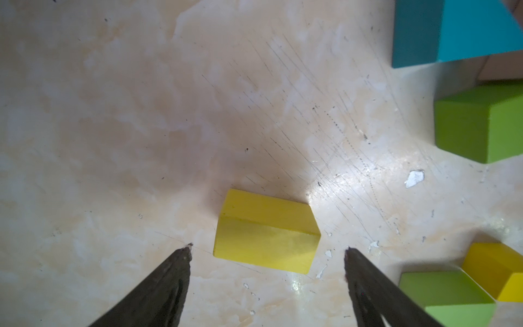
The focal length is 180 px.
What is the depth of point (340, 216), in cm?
13.3
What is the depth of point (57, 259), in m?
0.145
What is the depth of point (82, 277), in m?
0.151
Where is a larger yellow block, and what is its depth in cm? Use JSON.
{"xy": [267, 230], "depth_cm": 10.2}
